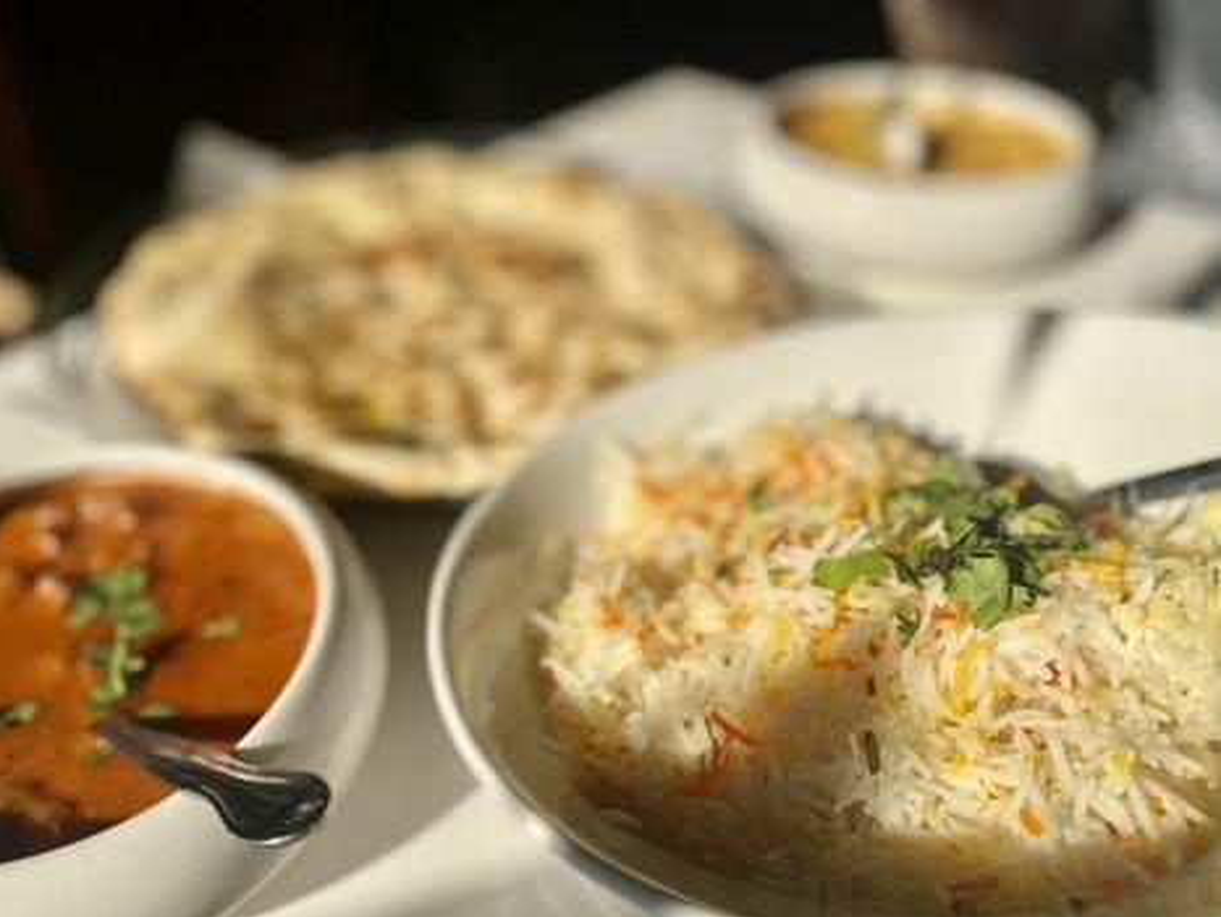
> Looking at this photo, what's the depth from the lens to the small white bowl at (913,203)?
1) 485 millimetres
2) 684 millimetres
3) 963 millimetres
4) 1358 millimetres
2
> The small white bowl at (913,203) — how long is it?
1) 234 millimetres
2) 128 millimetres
2
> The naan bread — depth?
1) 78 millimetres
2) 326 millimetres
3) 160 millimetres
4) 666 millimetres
4
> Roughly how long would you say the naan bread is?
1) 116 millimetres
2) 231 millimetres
2
